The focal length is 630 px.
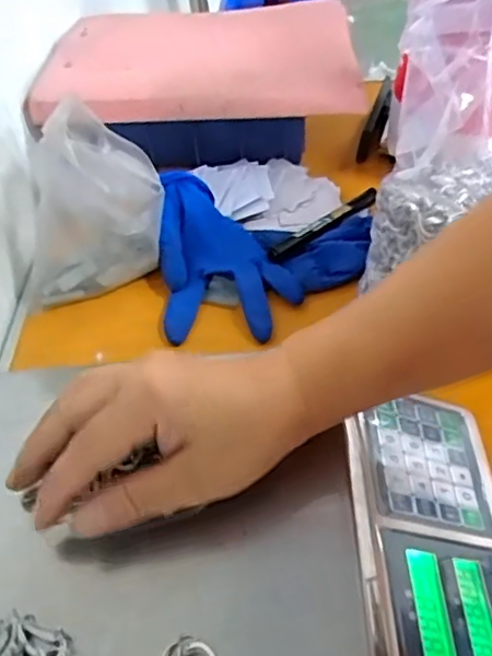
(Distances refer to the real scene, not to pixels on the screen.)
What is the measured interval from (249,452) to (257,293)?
282 millimetres

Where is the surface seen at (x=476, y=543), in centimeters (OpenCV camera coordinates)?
(12.8, 12.0, 33.9)

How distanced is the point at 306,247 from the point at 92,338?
203 millimetres

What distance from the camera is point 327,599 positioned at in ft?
0.92

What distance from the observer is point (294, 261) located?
570 mm

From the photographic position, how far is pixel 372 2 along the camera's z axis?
229.0 centimetres

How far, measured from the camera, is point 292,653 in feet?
0.87

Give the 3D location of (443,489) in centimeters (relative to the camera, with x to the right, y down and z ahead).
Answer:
(11.4, 9.3, 35.4)

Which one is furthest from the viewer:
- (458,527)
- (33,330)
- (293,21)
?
(293,21)

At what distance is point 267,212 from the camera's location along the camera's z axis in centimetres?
61.8

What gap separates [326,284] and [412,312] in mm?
277

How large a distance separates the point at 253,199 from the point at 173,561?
0.40 meters

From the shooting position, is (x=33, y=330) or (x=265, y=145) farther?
(x=265, y=145)

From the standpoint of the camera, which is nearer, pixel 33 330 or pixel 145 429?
pixel 145 429

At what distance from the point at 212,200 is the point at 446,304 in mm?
355

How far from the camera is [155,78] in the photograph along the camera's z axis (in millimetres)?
617

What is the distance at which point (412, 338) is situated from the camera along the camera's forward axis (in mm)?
284

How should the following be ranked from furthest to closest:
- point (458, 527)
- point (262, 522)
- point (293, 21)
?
1. point (293, 21)
2. point (458, 527)
3. point (262, 522)

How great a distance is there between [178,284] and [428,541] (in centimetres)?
32.1

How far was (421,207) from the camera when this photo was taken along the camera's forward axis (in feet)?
1.34

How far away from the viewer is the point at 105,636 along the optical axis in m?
0.28

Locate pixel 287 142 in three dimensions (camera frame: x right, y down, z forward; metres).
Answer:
(0.044, -0.192, 0.655)

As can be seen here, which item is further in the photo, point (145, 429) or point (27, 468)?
point (27, 468)
